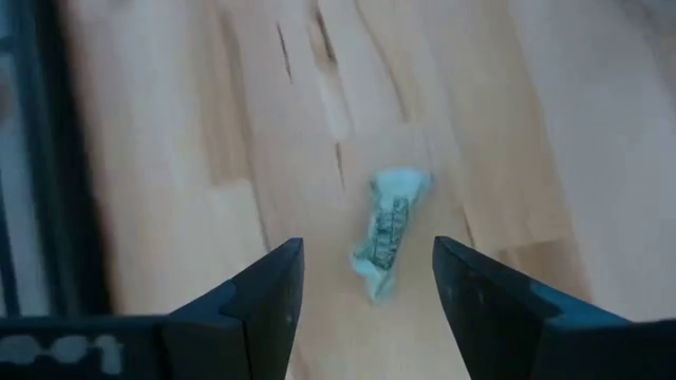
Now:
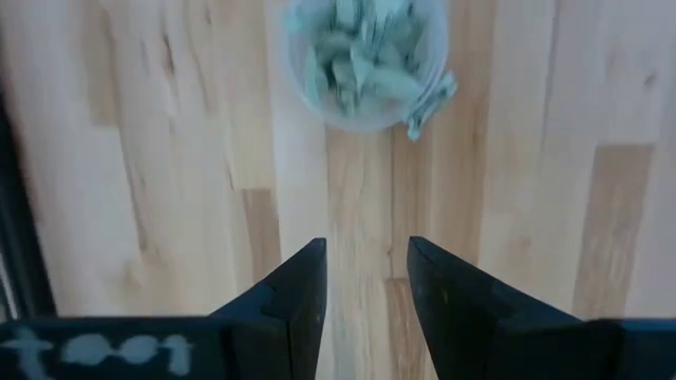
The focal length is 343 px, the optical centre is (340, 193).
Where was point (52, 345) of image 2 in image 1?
on the gripper
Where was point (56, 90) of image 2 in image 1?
[158, 146]
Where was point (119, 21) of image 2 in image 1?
[246, 17]
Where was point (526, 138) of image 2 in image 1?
out of view
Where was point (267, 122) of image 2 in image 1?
[528, 105]
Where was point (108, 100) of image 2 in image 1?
[232, 141]
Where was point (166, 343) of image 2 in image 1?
on the gripper
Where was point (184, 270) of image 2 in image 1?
out of view
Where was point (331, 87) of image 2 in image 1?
out of view
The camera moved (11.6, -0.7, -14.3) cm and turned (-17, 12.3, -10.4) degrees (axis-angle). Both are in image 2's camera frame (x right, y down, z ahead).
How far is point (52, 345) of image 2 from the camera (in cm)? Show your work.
Same point in image 1: it moves with the camera, so can't triangulate
Estimated depth ≈ 3.4 cm
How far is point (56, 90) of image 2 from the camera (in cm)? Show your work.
Same point in image 1: (158, 146)
Lens distortion: small
Corrected for the turn = (158, 146) rotated by (17, -12.3, 10.4) degrees = (45, -35)
Parallax in y = -35 - 90 = -125 px
Pixels from centre = -35 - 193 = -228 px
Depth = (focal length × move down - pixels from centre × move ahead) / parallax = (343 × (-0.7) - (-228) × (-14.3)) / (-125) = (-240.1 - 3260.4) / (-125) = -3500.5 / (-125) = 28.0 cm
